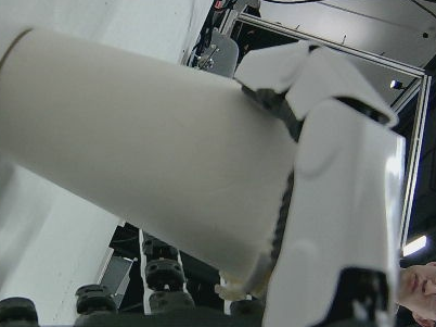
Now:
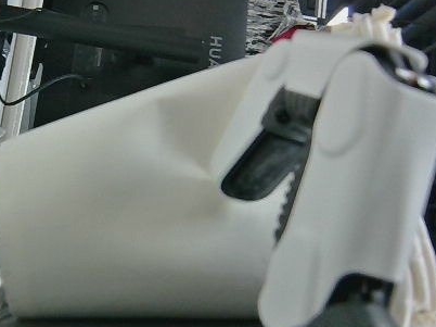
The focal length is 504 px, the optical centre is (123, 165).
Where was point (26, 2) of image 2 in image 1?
hidden
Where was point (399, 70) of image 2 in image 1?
on the gripper
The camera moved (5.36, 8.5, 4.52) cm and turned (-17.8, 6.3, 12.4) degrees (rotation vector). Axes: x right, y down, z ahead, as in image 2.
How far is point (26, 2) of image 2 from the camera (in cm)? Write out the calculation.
Match in image 1: hidden, so can't triangulate
Depth ≈ 104.5 cm
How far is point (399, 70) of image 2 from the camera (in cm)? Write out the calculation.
Match in image 1: it moves with the camera, so can't triangulate
Depth ≈ 10.1 cm
